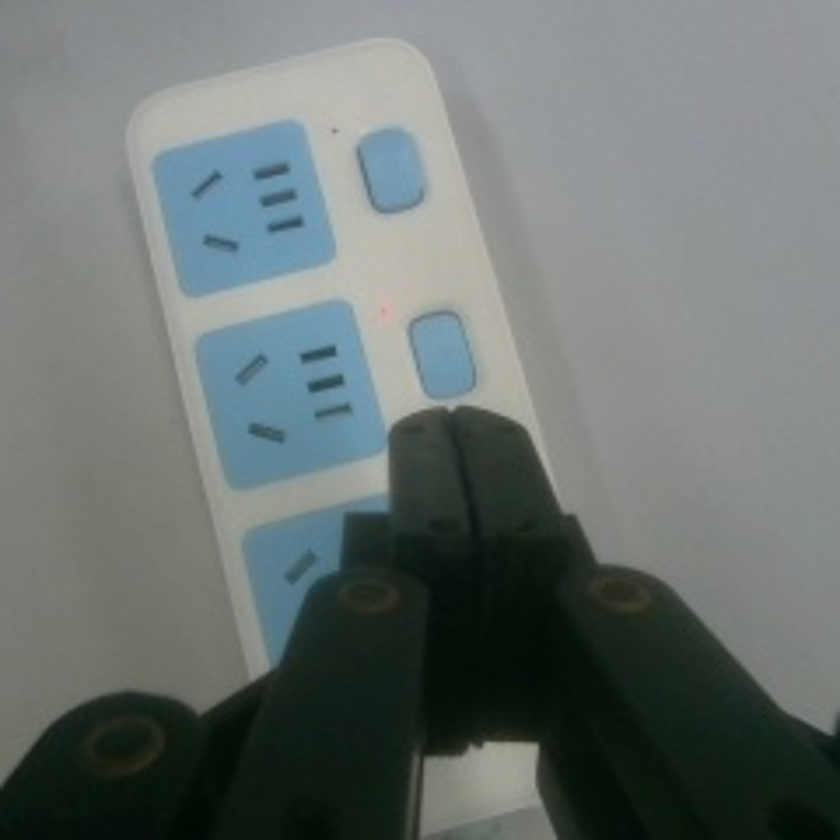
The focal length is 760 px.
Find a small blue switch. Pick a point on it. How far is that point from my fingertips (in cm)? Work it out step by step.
Where the fingertips would meet: at (443, 478), depth ≈ 11.2 cm
Small blue switch: at (386, 148), depth ≈ 16.5 cm
Ahead = object depth - fingertip depth = 16.5 - 11.2 = 5.3 cm
Right of the fingertips ≈ -0.8 cm
Down from the fingertips ≈ -6.8 cm
Straight-line distance = √(ahead² + right² + down²) = √(5.3² + (-0.8)² + (-6.8)²) = 8.7 cm
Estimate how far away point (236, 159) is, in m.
0.164
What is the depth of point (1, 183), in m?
0.193
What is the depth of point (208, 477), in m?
0.157
